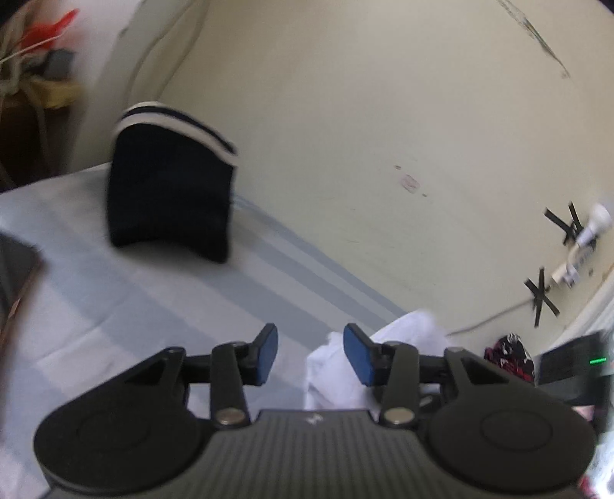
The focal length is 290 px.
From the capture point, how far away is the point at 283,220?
1.999 ft

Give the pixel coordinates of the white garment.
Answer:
[338, 377]

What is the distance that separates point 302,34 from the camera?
1.469ft

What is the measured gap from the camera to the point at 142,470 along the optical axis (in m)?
0.036

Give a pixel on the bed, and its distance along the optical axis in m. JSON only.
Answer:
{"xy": [161, 307], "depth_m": 0.258}

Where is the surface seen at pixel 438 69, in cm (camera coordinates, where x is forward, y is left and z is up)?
(45.2, -26.6, 40.6)

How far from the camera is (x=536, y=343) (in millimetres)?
634

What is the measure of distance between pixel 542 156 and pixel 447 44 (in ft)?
1.123

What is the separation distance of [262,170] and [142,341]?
1.481 feet

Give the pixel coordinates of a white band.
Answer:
(180,129)

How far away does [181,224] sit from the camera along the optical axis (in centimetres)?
30.8

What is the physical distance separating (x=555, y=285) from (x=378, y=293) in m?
0.527

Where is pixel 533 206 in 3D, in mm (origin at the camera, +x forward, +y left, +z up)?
(524, -534, 135)

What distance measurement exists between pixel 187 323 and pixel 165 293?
4.2 centimetres

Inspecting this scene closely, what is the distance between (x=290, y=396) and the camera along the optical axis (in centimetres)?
27.4

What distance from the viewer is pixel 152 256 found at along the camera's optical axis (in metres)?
0.300

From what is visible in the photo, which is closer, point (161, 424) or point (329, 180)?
point (161, 424)

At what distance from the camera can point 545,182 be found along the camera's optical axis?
1.639 ft

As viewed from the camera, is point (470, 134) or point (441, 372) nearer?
point (441, 372)
